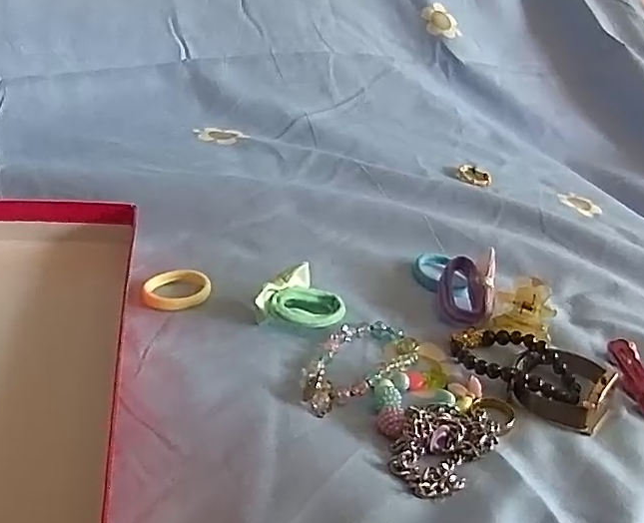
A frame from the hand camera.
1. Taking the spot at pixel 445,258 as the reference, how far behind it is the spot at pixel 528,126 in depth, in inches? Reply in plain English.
The spot at pixel 528,126 sits deeper in the scene than the spot at pixel 445,258, by 11.4 inches.
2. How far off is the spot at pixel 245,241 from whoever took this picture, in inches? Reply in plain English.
The spot at pixel 245,241 appears at a camera distance of 15.7 inches.
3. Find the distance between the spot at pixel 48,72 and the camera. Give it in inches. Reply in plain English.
The z-distance from the camera to the spot at pixel 48,72 is 20.9 inches.
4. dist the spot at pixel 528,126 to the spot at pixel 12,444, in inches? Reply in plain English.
In the real scene, the spot at pixel 528,126 and the spot at pixel 12,444 are separated by 25.2 inches, point to point.
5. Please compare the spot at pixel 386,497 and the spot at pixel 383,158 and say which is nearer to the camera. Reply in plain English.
Between the spot at pixel 386,497 and the spot at pixel 383,158, the lens is nearest to the spot at pixel 386,497.
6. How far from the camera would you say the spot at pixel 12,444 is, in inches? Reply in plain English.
From the viewpoint of this photo, the spot at pixel 12,444 is 8.7 inches away.
